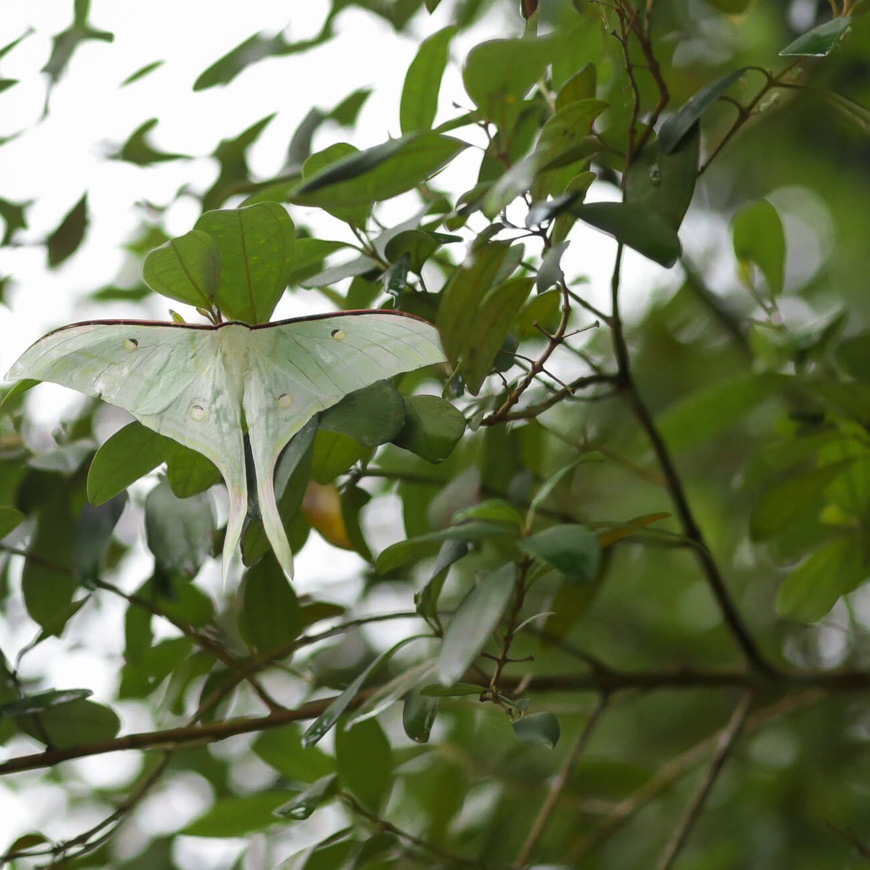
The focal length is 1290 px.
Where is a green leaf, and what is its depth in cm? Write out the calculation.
Position in the image: (379, 171)
Endpoints: (292, 200), (466, 143)
Size in the image = sqrt((466 - 292)**2 + (200 - 143)**2) = 183 px
Actual size ~ 4.2 cm
Distance from the camera = focal length * actual size / size in the image = 1290 * 4.2 / 183 = 29.6 cm
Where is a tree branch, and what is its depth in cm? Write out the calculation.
Position in the image: (676, 484)
Endpoints: (619, 247), (761, 672)
Size in the image = sqrt((761 - 619)**2 + (672 - 247)**2) = 448 px
Actual size ~ 13.5 cm
Distance from the camera = focal length * actual size / size in the image = 1290 * 13.5 / 448 = 38.9 cm
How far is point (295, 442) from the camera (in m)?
0.308
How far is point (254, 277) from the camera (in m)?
0.311
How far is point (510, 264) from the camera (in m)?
0.293
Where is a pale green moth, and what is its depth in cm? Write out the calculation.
Position in the image: (234, 383)
Endpoints: (6, 379), (442, 359)
Size in the image = sqrt((442 - 6)**2 + (379 - 359)**2) = 436 px
Actual size ~ 10.4 cm
Distance from the camera = focal length * actual size / size in the image = 1290 * 10.4 / 436 = 30.8 cm
